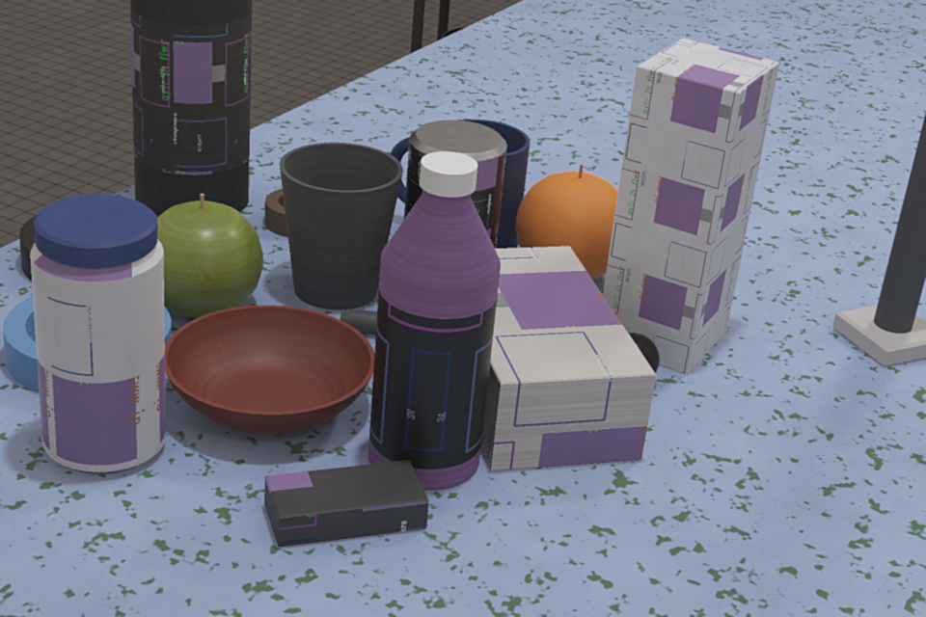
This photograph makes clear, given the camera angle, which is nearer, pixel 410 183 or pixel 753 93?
pixel 753 93

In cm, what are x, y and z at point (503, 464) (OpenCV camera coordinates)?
(2.4, 9.1, 86.5)

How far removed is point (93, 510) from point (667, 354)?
39.1 cm

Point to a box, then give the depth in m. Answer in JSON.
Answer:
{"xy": [687, 195], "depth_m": 0.930}

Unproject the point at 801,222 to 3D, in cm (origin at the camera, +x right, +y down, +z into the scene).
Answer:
(27.9, -7.1, 121.5)

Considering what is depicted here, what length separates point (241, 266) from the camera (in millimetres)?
961

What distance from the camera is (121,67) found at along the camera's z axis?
3509mm

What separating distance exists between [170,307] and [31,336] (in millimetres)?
90

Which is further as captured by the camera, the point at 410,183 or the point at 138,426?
the point at 410,183

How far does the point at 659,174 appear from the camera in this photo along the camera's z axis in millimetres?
934

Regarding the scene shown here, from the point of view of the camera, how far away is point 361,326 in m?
0.985

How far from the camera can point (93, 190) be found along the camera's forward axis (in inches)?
114.43

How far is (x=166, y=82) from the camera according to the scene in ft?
3.494

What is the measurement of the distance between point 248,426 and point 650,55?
84.8cm

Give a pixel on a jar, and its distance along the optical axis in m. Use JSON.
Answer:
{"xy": [99, 332], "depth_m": 0.780}

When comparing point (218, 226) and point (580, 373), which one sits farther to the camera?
point (218, 226)

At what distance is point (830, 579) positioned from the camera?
80.3 cm

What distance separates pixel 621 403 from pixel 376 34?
3137 mm

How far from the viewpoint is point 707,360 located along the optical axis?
100.2 centimetres
